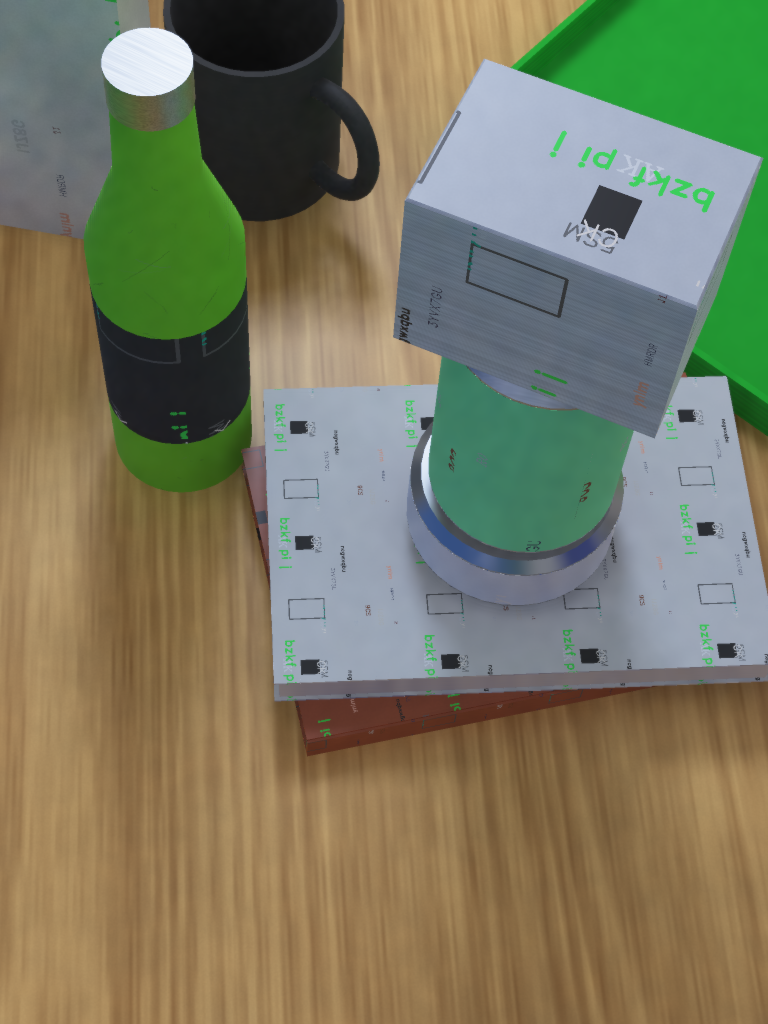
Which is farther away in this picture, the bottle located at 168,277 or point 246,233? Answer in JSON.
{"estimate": "point 246,233"}
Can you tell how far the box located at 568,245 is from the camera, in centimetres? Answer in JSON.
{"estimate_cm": 53.8}
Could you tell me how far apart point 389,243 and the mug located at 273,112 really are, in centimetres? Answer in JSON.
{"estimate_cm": 9.3}
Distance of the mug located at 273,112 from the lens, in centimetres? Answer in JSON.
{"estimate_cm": 78.9}
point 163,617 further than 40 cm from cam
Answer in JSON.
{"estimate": true}
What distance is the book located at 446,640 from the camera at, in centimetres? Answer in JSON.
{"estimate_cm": 71.4}
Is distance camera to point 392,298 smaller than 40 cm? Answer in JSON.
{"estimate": false}
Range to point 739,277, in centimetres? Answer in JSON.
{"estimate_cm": 84.6}
